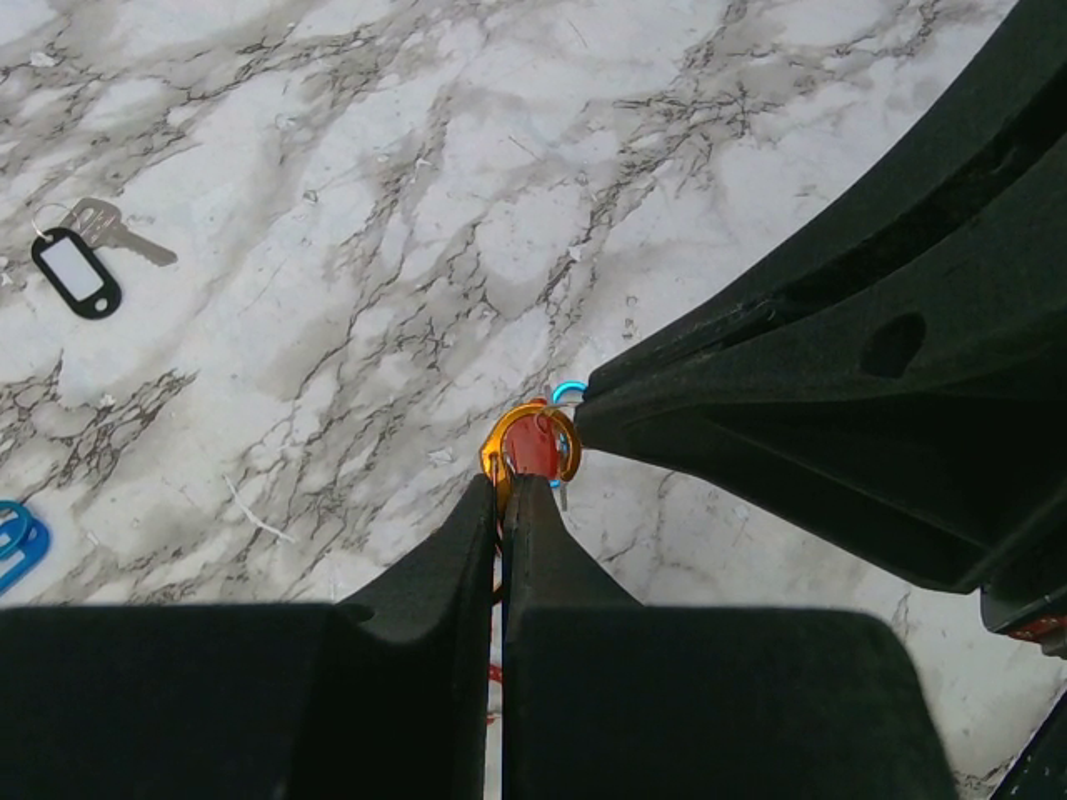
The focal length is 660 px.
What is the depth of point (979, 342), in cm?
6.5
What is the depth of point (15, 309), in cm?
28.9
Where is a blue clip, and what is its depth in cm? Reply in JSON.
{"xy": [30, 549], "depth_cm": 26.2}
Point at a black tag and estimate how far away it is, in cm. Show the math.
Location: (64, 259)
Endpoints: (45, 232), (108, 314)
Span in pixels = √((108 - 45)² + (314 - 232)²) = 103 px
Physical span ≈ 4.8 cm
Distance from the camera = focal length · physical span / span in pixels = 660 · 4.8 / 103 = 30.8 cm
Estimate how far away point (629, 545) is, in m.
0.295
